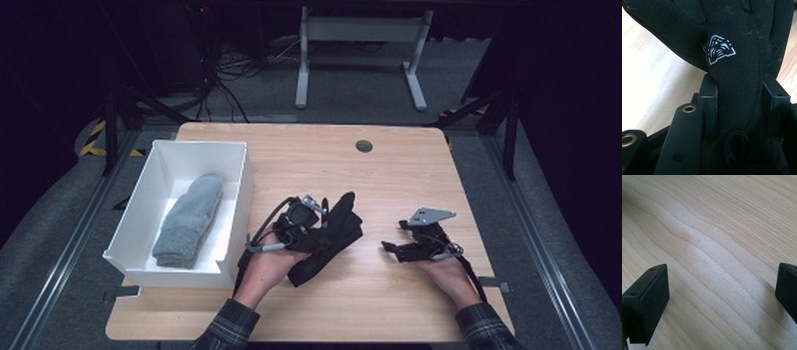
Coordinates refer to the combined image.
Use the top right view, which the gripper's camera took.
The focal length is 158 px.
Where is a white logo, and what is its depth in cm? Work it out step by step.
Position in the image: (718, 54)
Edges: (705, 53), (730, 42)
Apparent size = sqrt((730 - 705)^2 + (53 - 42)^2) = 27 px
Real size: about 1.6 cm
Depth = focal length * real size / apparent size = 158 * 1.6 / 27 = 9.4 cm
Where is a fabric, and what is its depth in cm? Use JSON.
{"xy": [740, 95], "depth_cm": 8.7}
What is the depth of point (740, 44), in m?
0.09
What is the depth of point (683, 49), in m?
0.11
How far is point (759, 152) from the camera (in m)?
0.09
